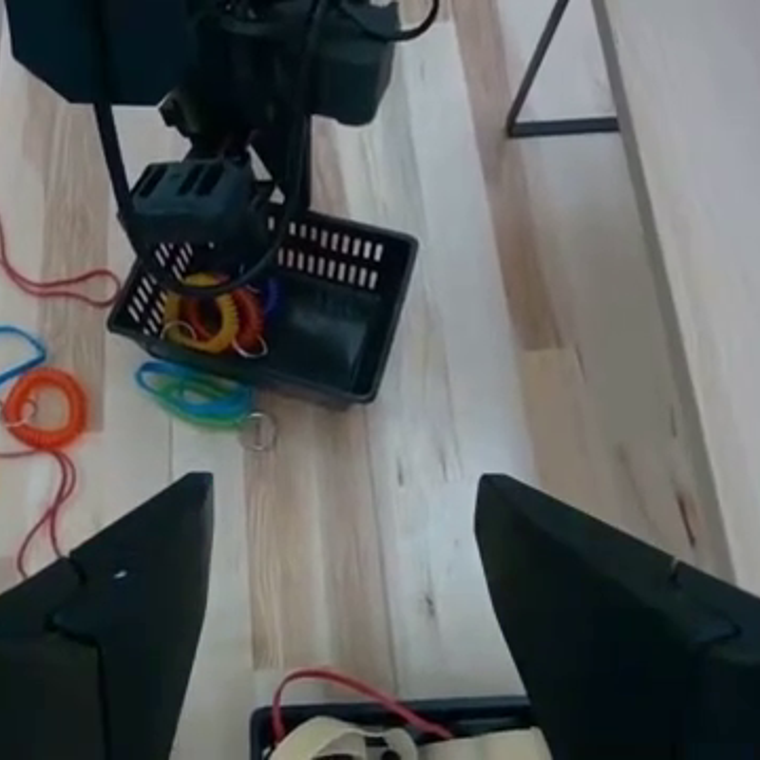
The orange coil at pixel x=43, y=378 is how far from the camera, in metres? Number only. 0.441
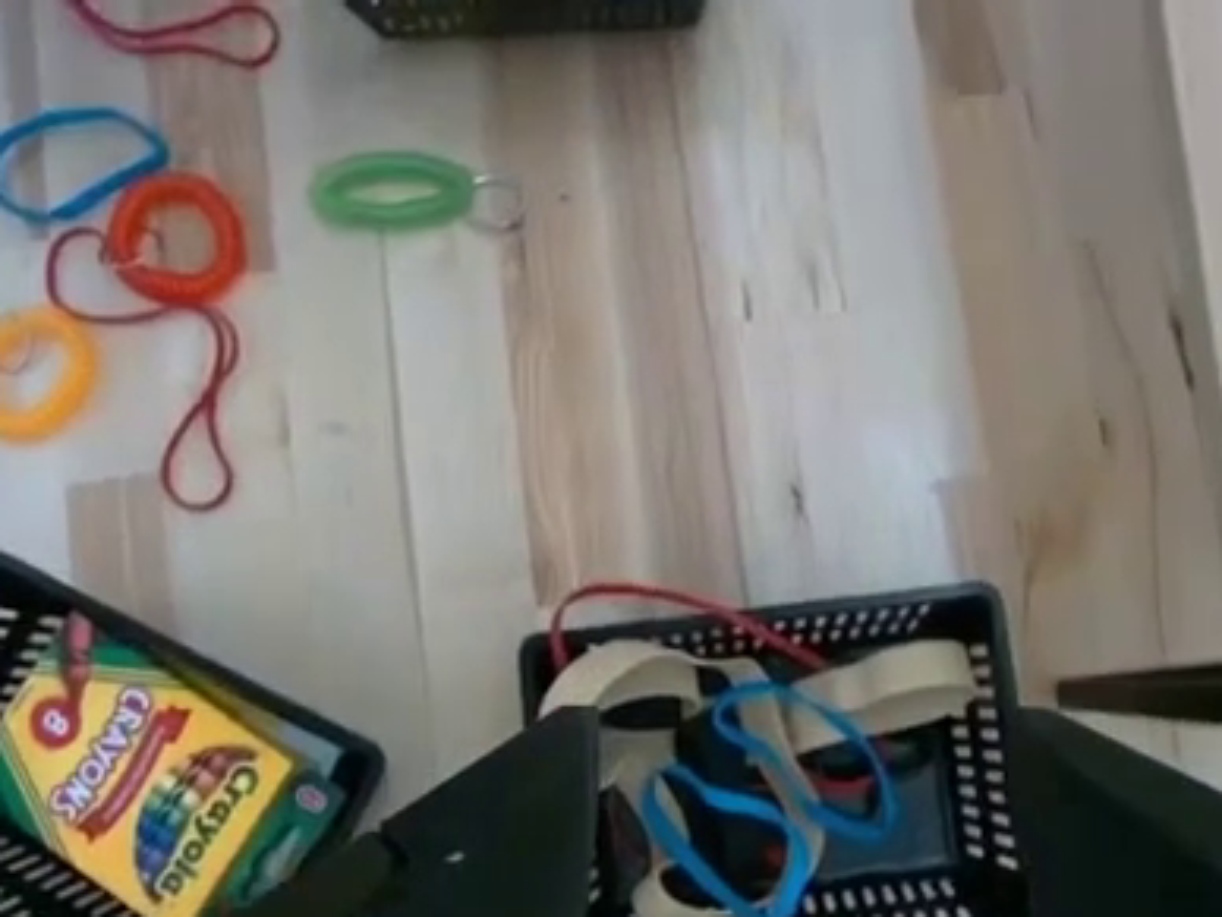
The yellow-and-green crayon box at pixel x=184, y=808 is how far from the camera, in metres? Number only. 0.344
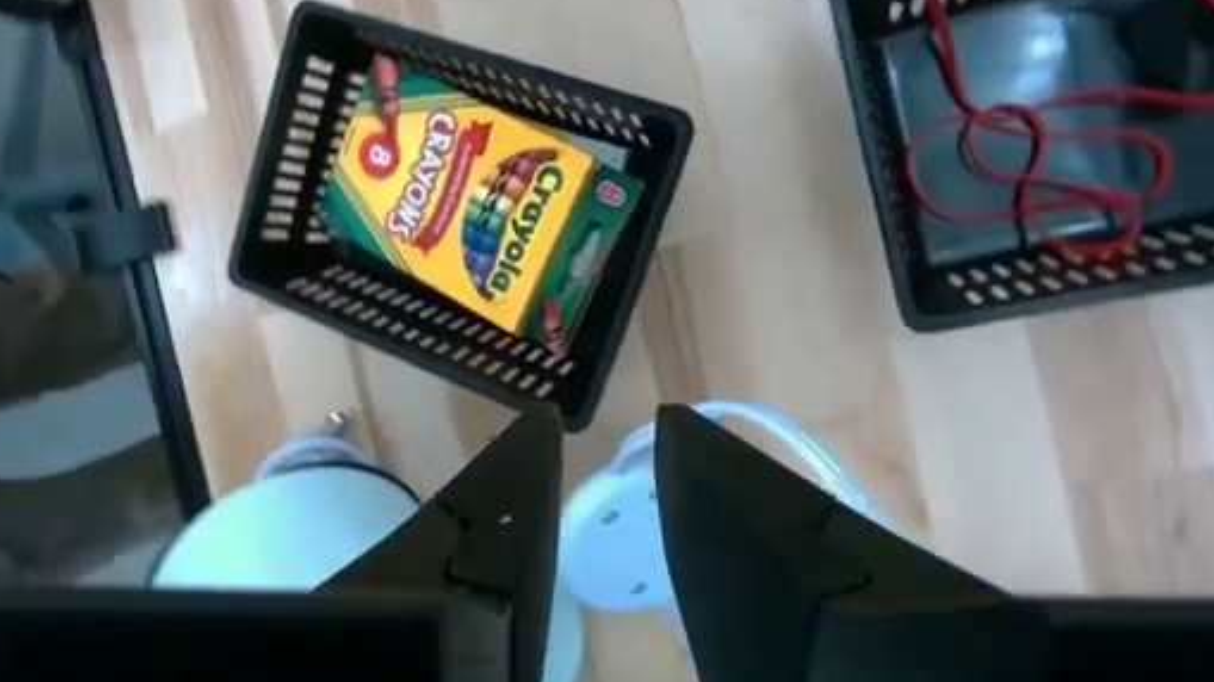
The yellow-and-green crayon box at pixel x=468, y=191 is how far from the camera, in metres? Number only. 0.288
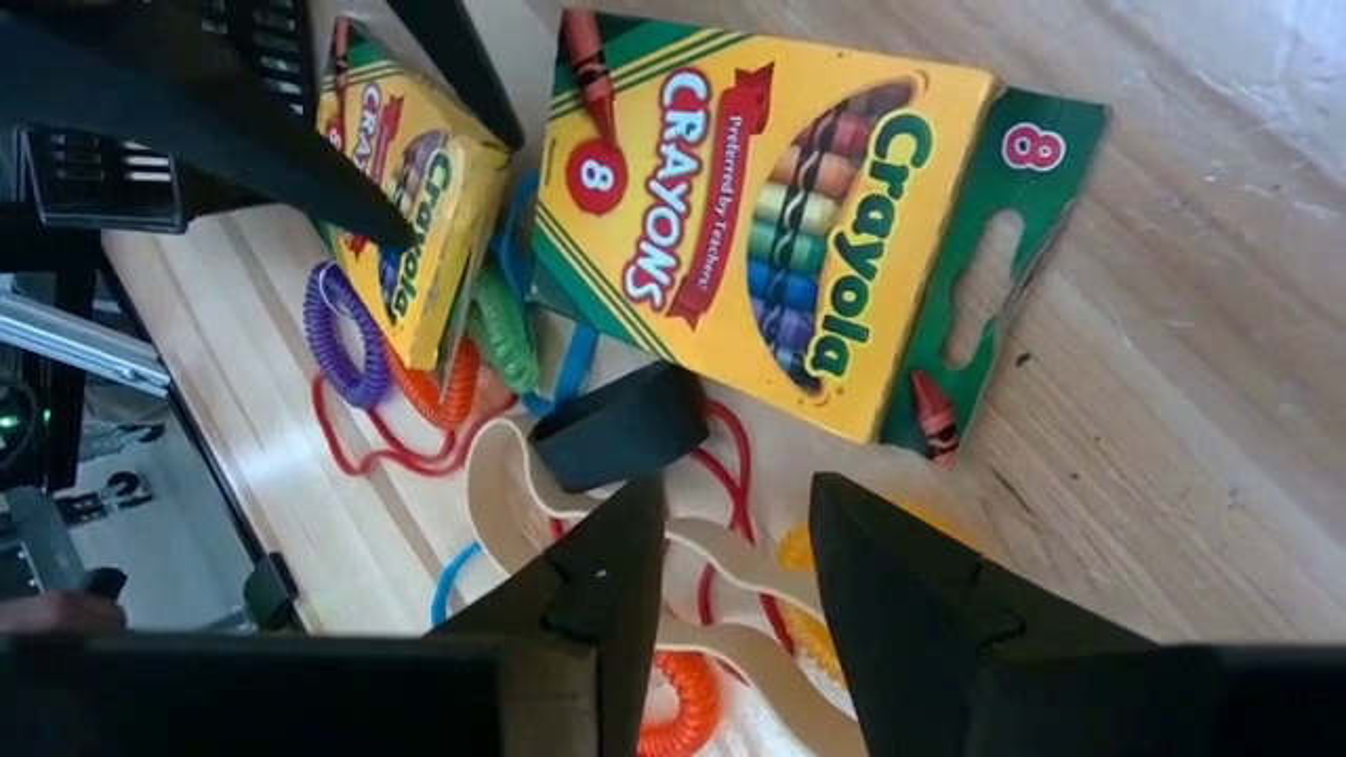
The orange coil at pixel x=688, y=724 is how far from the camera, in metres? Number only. 0.187
